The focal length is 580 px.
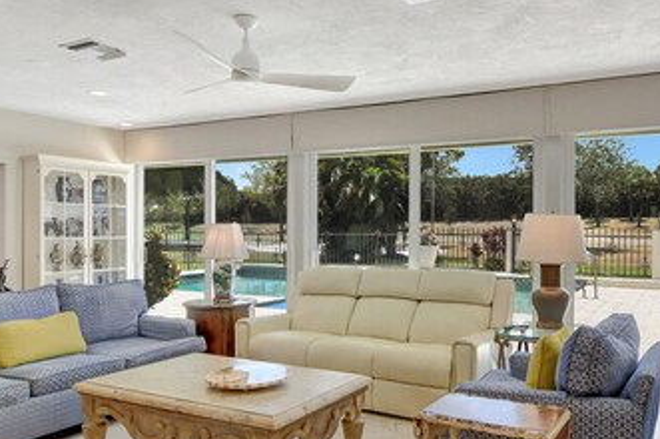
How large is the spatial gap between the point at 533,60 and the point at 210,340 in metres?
3.42

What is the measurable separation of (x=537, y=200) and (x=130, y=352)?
10.9 feet

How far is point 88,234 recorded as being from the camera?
266 inches

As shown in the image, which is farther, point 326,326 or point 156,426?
point 326,326

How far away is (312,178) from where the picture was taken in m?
6.06

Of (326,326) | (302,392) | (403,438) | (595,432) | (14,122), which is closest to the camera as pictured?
(595,432)

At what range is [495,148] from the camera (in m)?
4.98

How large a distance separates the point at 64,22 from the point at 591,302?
418 centimetres

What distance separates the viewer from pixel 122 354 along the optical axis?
421 centimetres

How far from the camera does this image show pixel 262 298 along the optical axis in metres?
6.55

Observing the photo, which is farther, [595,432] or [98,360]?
[98,360]

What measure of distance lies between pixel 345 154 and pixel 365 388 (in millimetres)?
3125

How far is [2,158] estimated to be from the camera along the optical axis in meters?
6.24

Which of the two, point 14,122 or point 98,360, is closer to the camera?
point 98,360

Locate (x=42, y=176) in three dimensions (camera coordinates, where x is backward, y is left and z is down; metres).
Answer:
(-6.25, 2.75, -0.40)

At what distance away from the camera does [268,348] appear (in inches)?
180

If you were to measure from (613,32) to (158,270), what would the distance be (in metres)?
5.69

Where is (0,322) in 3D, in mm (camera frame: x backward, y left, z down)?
(-4127, 2093, 681)

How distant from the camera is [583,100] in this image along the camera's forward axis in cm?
444

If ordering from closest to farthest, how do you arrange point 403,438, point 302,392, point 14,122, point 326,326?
point 302,392, point 403,438, point 326,326, point 14,122

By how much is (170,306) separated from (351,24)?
481 cm

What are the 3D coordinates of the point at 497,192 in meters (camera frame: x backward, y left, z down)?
(-4.98, -1.48, -0.23)

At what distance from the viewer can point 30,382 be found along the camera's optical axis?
3671 millimetres
